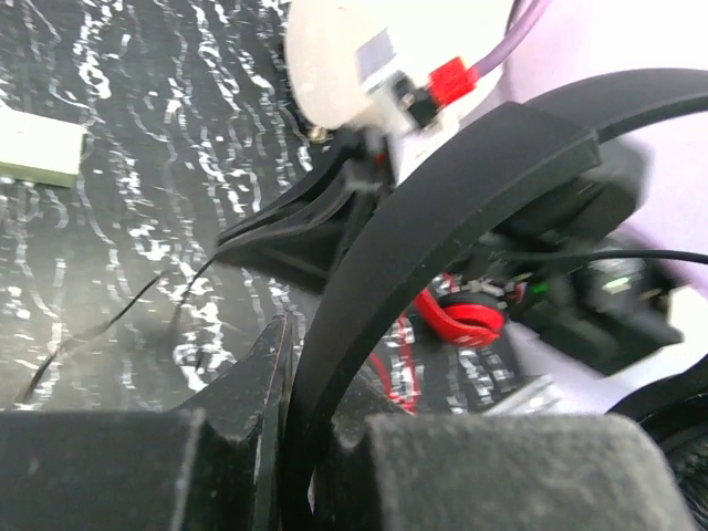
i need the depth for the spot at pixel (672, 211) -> 652 mm
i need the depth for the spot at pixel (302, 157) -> 647 mm
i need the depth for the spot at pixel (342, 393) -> 79 mm
